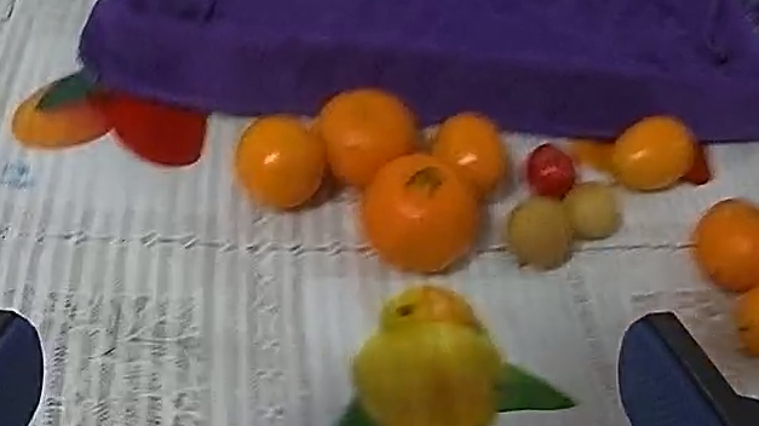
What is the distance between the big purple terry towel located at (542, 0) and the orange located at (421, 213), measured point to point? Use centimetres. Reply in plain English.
The distance from the big purple terry towel located at (542, 0) to the orange located at (421, 213) is 19.6 centimetres.
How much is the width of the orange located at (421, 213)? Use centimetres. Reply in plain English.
The estimated width of the orange located at (421, 213) is 4.2 centimetres.
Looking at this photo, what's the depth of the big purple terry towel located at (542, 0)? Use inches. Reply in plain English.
The z-distance from the camera to the big purple terry towel located at (542, 0) is 15.7 inches.
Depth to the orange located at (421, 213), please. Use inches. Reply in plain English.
From the viewpoint of this photo, the orange located at (421, 213) is 9.9 inches away.
